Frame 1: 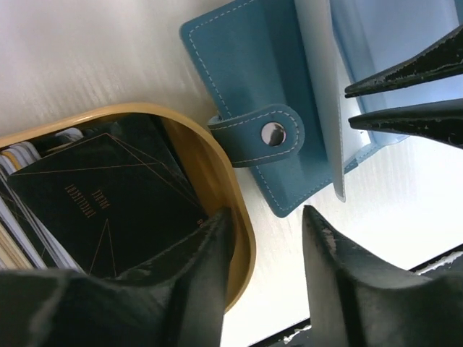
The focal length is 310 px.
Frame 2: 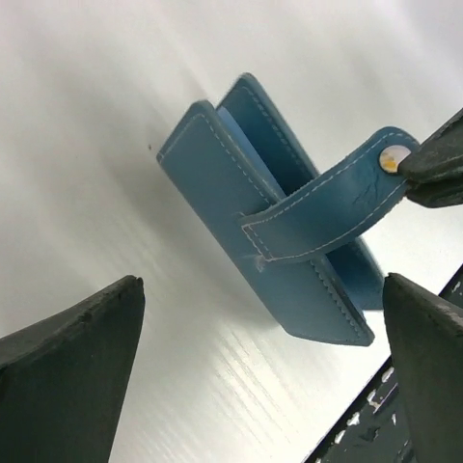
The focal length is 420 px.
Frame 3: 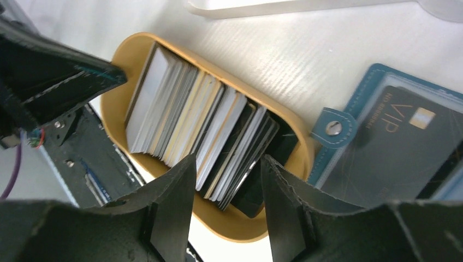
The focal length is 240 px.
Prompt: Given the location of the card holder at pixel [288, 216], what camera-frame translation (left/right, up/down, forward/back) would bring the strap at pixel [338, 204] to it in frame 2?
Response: left 0.5 inches, down 0.1 inches, forward 0.4 inches

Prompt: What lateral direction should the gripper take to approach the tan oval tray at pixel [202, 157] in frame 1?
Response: left

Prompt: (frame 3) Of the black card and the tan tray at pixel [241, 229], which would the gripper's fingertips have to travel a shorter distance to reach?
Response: the tan tray

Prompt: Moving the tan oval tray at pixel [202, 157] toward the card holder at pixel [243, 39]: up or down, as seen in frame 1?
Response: up

